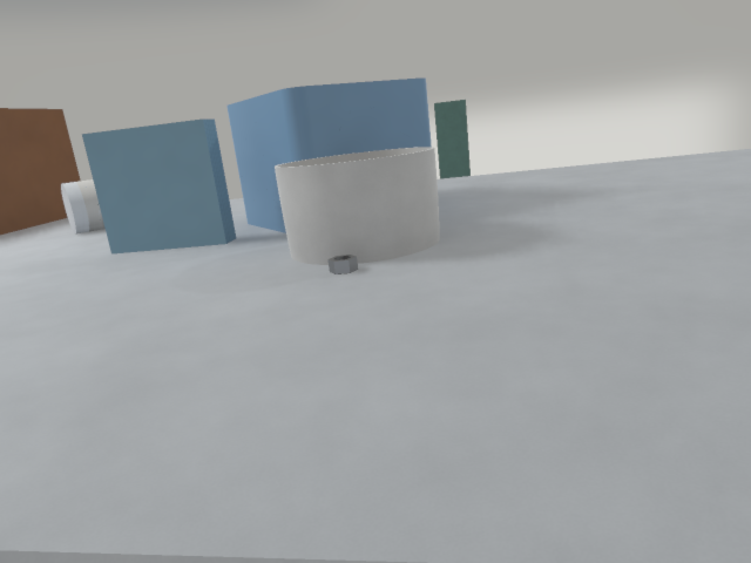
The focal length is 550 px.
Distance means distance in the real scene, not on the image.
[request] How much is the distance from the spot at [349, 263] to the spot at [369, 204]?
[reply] 1.7 inches
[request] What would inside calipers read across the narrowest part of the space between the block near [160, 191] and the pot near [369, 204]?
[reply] 3.4 inches
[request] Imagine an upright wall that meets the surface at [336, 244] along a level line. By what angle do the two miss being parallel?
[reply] 3 deg
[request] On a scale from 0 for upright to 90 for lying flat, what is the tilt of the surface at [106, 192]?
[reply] 0 deg
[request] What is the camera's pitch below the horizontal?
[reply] 16 deg
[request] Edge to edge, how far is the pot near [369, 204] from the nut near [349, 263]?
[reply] 0.3 inches
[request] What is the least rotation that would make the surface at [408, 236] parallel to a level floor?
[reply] 87 deg
